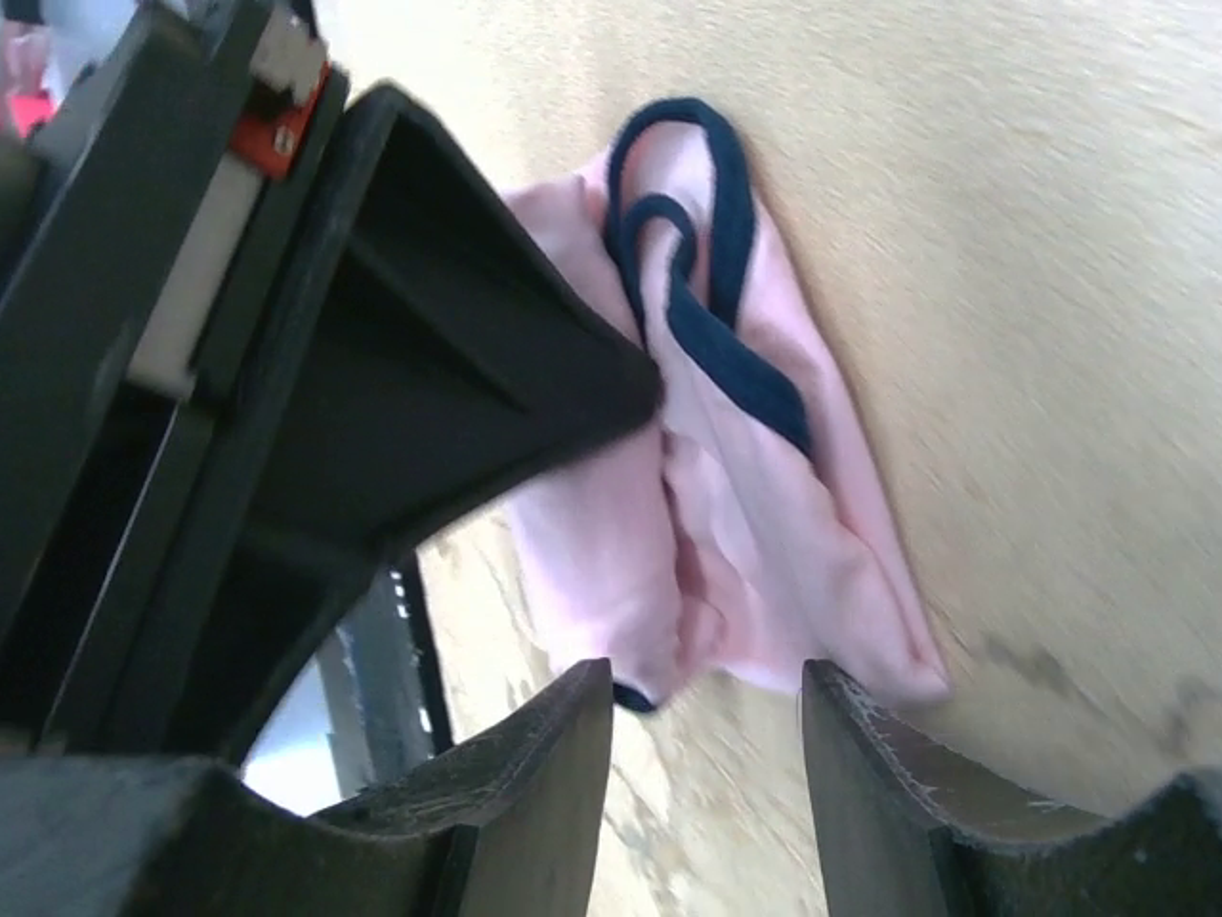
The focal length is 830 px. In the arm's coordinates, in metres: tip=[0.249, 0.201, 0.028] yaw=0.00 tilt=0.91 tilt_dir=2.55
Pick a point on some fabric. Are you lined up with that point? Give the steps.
Fabric: pixel (707, 543)
Where the gripper would land if lowered straight down: (774, 637)
Offset right in the picture ~ -0.019 m
Offset up in the picture ~ 0.014 m
Picture right, in the arm's axes = (cos(yaw), sin(yaw)) = (cos(0.00), sin(0.00)) = (1.000, 0.000)
Picture up, in the arm's axes = (-sin(yaw), cos(yaw)) = (0.000, 1.000)
Move = offset right * picture right + offset up * picture up = -0.019 * (1.000, 0.000) + 0.014 * (0.000, 1.000) = (-0.019, 0.014) m
Goal = tip + move = (0.249, 0.201) + (-0.019, 0.014) = (0.230, 0.215) m
Length of the move = sqrt((-0.019)**2 + 0.014**2) = 0.024 m
Lined up (within 0.02 m)? 0.024 >= 0.02, so no
